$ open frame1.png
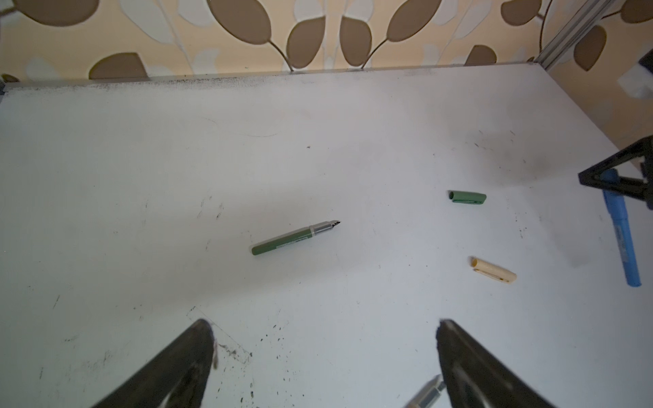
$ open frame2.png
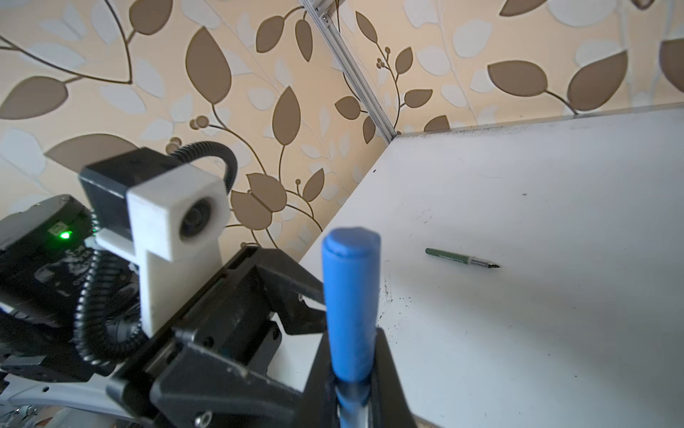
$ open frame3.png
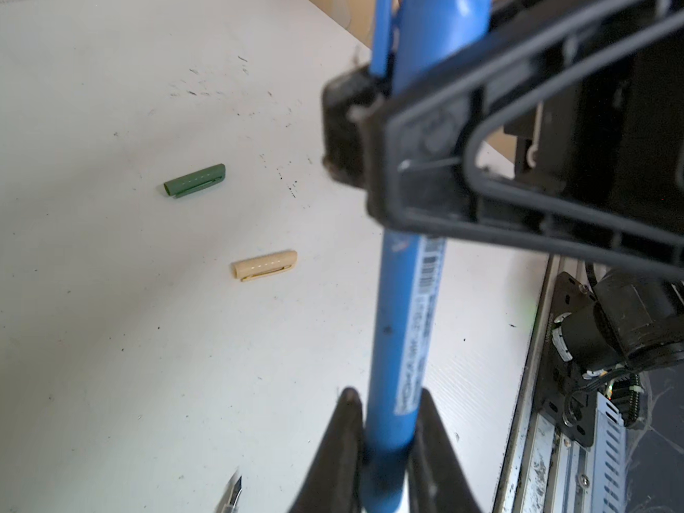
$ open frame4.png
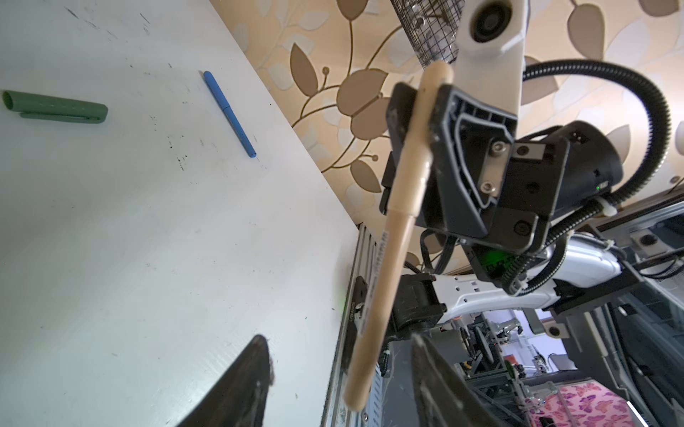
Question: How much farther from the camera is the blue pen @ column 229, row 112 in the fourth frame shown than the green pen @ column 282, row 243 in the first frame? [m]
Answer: 0.078

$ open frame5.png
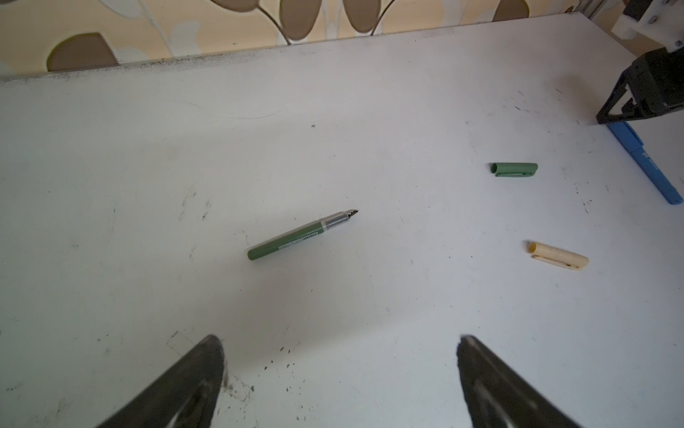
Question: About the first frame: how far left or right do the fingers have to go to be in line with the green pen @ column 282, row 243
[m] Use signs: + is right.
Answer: -0.054

